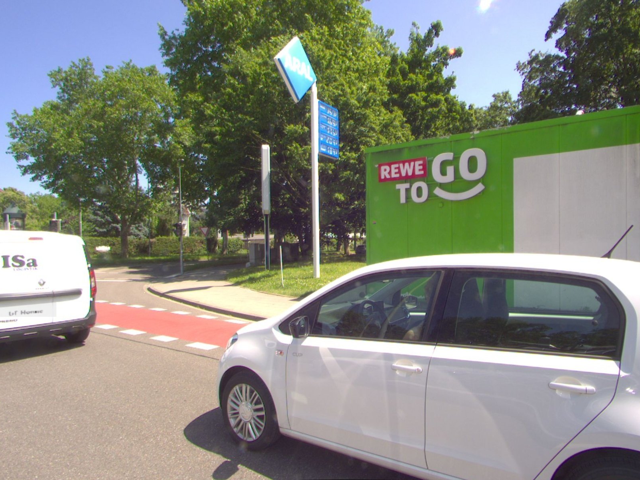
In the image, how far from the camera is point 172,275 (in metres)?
23.3

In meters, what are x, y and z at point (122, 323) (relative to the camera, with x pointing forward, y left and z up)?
(8.34, 4.04, -1.65)

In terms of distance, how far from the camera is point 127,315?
9.50m

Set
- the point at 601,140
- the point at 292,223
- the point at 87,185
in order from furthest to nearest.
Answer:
the point at 87,185 → the point at 292,223 → the point at 601,140

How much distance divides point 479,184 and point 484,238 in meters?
1.17

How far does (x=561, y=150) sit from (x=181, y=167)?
49746mm

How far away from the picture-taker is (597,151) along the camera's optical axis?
7.25m

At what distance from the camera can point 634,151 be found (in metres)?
6.94

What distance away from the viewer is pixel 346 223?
3073cm

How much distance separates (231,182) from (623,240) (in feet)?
60.7

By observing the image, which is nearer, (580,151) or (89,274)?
(89,274)

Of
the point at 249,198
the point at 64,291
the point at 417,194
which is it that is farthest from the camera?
the point at 249,198

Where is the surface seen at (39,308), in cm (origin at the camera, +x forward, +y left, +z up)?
(606, 412, -97)

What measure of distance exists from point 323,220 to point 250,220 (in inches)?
425

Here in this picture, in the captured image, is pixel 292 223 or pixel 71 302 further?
pixel 292 223

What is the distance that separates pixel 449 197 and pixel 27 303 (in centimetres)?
792

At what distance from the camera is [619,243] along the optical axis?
704 centimetres

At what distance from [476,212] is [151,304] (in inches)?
352

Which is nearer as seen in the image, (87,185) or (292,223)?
(292,223)

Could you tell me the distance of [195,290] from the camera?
13.8m

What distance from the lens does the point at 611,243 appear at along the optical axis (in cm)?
711

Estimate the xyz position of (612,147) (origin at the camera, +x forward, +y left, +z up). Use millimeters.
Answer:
(7120, -5534, 1677)

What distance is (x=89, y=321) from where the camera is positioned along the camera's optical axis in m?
6.36
